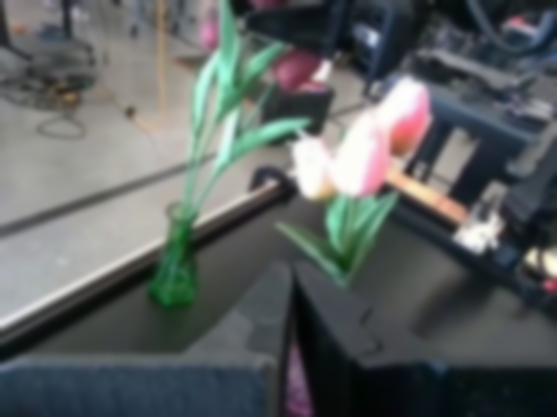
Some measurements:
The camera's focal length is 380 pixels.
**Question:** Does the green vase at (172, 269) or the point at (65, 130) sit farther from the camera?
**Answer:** The point at (65, 130).

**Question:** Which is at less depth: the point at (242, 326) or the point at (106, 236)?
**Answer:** The point at (242, 326).

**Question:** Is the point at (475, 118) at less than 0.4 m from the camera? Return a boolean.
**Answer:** False

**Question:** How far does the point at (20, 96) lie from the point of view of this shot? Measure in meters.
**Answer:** Around 2.33 m.

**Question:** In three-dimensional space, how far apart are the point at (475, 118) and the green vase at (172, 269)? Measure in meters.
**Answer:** Around 0.83 m.

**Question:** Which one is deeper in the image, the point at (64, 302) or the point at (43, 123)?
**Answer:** The point at (43, 123).

